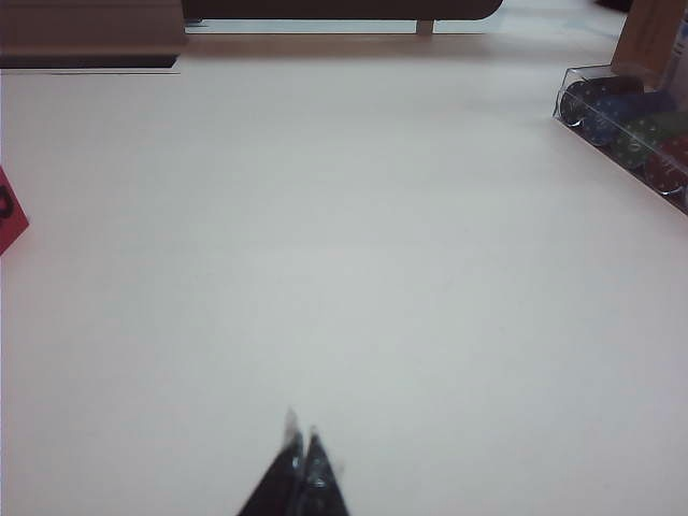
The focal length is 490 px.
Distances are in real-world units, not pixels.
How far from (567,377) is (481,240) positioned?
4.51 inches

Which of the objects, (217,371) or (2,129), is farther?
(2,129)

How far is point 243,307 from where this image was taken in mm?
278

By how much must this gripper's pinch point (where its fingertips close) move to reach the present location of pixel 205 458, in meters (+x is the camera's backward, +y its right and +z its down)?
(-0.113, -0.052, 0.049)

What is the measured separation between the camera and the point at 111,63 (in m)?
0.588

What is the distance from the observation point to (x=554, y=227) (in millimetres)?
346

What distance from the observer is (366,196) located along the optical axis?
372 millimetres

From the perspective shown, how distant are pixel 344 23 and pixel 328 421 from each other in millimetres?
659

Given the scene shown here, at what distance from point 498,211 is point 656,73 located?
249 mm

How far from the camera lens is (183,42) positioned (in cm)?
63.9

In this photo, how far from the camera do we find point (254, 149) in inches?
16.81

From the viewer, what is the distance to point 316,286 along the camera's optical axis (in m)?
0.293

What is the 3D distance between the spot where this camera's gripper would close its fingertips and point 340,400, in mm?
140

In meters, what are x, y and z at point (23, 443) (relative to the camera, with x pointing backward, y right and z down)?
(-0.212, -0.142, 0.081)

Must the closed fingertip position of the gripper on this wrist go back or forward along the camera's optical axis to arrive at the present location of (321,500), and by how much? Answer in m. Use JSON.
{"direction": "back", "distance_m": 0.018}

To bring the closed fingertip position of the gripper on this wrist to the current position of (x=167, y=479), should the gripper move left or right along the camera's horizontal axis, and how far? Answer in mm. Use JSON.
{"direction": "left", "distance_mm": 66}

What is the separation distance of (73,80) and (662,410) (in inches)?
24.33

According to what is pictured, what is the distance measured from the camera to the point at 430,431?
221 millimetres

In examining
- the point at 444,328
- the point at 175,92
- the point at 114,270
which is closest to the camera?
the point at 444,328

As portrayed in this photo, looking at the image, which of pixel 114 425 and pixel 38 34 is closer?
pixel 114 425

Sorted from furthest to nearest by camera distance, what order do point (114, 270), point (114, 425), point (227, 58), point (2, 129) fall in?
point (227, 58), point (2, 129), point (114, 270), point (114, 425)

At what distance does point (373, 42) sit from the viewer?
677 millimetres

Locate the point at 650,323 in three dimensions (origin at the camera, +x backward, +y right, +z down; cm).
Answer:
(-27.6, 16.9, 3.7)

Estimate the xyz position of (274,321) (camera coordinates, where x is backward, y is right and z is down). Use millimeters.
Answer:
(-271, -42, 36)

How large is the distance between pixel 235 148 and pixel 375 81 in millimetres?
214

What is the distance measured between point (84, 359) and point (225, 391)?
0.251ft

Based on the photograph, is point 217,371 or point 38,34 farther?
point 38,34
